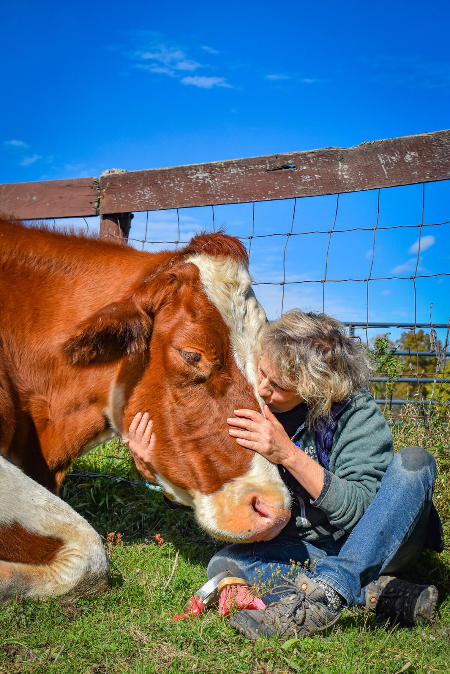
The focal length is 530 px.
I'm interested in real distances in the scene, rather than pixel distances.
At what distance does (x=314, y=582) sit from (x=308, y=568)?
468 mm

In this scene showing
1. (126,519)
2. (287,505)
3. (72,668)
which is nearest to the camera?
(72,668)

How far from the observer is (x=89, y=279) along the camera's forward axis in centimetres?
329

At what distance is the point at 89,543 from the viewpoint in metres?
2.78

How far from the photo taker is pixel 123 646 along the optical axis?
2.30 meters

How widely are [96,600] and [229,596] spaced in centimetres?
69

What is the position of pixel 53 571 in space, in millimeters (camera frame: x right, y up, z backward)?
(-868, -1191, -2674)

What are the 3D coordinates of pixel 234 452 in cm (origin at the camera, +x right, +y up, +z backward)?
(5, -61, -278)

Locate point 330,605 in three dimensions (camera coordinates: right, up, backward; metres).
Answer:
(0.49, -1.24, -2.43)

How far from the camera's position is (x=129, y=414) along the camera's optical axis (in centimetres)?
312

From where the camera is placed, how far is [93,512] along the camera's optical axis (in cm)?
443

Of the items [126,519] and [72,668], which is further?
[126,519]

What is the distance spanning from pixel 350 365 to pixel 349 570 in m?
1.09

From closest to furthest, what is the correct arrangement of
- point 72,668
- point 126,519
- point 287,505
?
point 72,668 < point 287,505 < point 126,519

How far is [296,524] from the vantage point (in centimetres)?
301

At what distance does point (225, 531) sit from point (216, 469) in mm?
311

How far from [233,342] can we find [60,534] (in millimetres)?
1360

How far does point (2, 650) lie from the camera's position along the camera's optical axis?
2172mm

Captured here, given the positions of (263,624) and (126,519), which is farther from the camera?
(126,519)

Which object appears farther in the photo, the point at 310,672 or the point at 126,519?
the point at 126,519

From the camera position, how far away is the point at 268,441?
2.71 metres

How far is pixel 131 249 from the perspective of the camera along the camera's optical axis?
357cm

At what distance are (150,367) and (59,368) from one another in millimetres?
577
